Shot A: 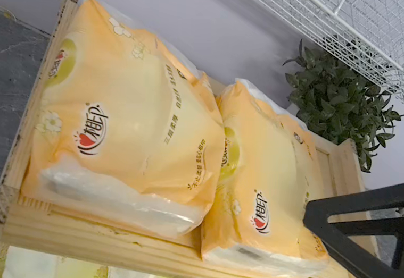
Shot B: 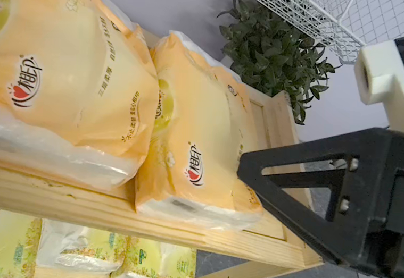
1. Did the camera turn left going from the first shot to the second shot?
No
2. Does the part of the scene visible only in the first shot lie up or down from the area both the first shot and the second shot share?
Up
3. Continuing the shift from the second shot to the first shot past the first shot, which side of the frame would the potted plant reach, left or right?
Right
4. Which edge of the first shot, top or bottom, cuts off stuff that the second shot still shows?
Bottom
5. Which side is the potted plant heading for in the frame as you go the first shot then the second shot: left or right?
Left
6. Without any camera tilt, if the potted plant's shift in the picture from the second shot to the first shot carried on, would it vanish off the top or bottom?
Bottom
